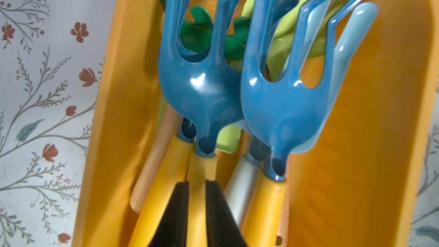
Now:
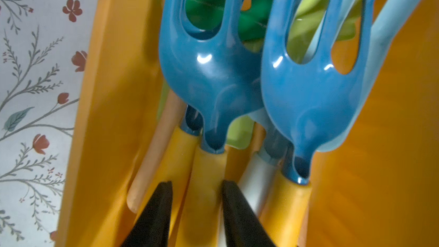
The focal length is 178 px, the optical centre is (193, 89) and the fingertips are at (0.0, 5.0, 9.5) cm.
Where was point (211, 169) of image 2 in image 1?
[203, 170]
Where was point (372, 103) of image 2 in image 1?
[338, 111]
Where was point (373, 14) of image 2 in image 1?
[335, 38]
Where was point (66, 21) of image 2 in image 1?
[74, 42]
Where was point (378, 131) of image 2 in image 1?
[344, 135]
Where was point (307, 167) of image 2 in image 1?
[283, 167]
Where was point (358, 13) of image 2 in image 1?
[324, 37]
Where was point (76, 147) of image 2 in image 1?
[92, 153]
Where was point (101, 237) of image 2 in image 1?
[108, 236]
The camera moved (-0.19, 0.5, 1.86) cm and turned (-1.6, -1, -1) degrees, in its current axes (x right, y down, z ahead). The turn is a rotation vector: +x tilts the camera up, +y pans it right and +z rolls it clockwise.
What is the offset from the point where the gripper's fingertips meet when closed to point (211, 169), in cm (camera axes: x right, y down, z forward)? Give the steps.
Match in image 1: (203, 170)
Lens distortion: small
Corrected for the turn = (203, 170) rotated by (1.6, 1, 1) degrees = (205, 164)
Parallax in x = 205 - 211 = -6 px, too small to triangulate
Depth: about 9.2 cm
Right of the camera: about 0.9 cm
Down from the camera: about 3.8 cm
From the fingertips = (right, down, depth) - fingertips = (0.9, 3.8, 9.2) - (0.0, 5.0, 9.5) = (0.9, -1.2, -0.3) cm
Would the fingertips close on that exact spot? maybe
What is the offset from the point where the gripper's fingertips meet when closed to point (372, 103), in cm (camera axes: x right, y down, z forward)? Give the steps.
Match in image 1: (338, 111)
Lens distortion: small
Corrected for the turn = (338, 111) rotated by (1.6, 1, 1) degrees = (342, 109)
Parallax in x = 342 - 372 = -30 px
Pixels from centre = 342 - 193 = 149 px
Depth = (focal length * move right - pixels from centre * move ahead) / parallax = (178 * (-0.19) - 149 * 1.86) / (-30) = (-33.82 - 277.14) / (-30) = -310.96 / (-30) = 10.4 cm
Right of the camera = (x - centre x) * depth / focal length = (372 - 193) * 10.4 / 178 = 10.5 cm
Down from the camera = (y - centre y) * depth / focal length = (103 - 89) * 10.4 / 178 = 0.8 cm
From the fingertips = (right, down, depth) - fingertips = (10.5, 0.8, 10.4) - (0.0, 5.0, 9.5) = (10.5, -4.2, 0.9) cm
Would the fingertips close on that exact spot? no
